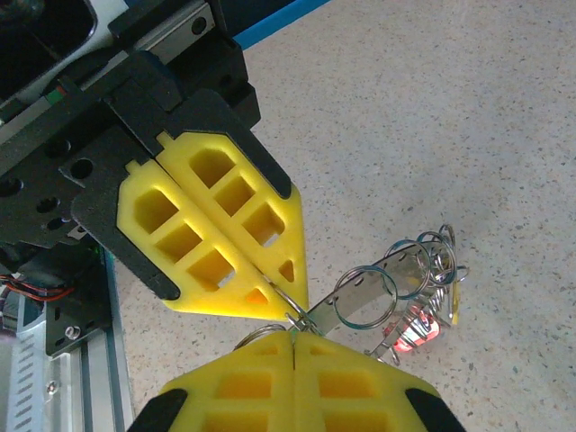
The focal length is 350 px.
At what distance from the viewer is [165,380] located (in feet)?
0.992

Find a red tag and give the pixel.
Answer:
[411,334]

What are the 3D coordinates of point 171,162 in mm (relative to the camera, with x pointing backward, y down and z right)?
(-98, -16, -33)

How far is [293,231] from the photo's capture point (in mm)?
104

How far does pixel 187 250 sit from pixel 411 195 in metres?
0.264

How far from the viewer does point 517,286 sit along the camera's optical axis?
0.843ft

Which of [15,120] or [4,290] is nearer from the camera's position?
[15,120]

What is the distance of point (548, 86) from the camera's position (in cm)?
34.0

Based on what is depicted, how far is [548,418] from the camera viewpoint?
214mm

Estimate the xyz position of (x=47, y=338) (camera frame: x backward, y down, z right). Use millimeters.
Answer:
(-353, 121, -245)

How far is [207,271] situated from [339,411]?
5.7 cm

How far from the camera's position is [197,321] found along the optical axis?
1.060 ft

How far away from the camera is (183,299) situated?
97mm

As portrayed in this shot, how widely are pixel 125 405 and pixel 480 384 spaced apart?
283mm

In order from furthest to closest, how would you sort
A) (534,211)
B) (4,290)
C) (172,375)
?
1. (4,290)
2. (172,375)
3. (534,211)

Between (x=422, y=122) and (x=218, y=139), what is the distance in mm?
318

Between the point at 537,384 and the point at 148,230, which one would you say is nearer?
the point at 148,230

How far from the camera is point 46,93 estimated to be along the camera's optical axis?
104 millimetres
